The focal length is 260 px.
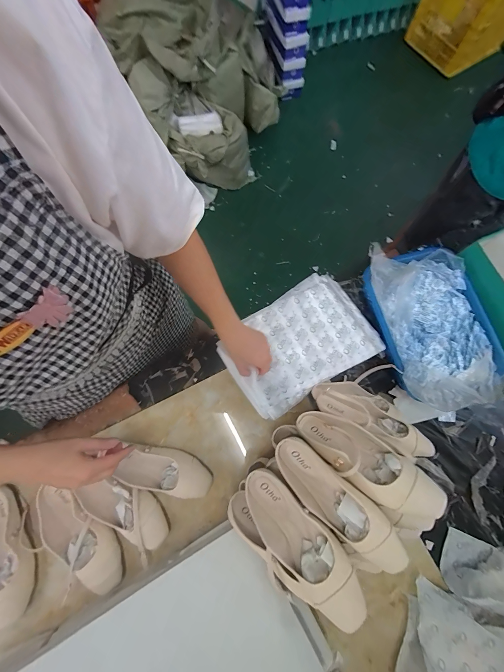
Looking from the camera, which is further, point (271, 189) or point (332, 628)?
point (271, 189)

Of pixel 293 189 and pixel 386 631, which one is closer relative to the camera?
pixel 386 631

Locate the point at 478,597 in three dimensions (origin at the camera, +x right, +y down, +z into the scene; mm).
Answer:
(389, 448, 453)

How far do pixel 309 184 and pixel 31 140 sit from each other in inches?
72.24

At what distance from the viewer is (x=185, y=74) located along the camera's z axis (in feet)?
3.985

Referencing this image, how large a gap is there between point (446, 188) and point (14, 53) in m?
0.944

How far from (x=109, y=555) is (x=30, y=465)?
297 millimetres

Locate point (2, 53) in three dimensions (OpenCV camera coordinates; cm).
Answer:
(-12.6, -14.3, 13.3)

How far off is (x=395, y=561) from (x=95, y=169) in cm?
56.4

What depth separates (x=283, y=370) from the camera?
1.883 ft

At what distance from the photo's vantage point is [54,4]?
0.477 feet

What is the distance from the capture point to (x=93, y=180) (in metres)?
0.194

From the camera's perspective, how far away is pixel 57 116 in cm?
16.1

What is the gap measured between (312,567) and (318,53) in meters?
2.934

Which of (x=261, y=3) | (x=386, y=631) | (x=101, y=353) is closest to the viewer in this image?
(x=101, y=353)

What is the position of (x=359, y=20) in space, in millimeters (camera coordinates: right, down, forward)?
(730, -2152, 1800)

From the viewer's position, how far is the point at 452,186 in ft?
2.384

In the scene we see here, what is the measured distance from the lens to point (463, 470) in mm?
579

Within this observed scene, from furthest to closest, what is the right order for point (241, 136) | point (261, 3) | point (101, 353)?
point (261, 3), point (241, 136), point (101, 353)

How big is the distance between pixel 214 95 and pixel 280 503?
5.399 feet

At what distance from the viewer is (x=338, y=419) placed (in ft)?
1.519

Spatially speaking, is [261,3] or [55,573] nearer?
[55,573]

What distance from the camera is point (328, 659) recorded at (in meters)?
0.435
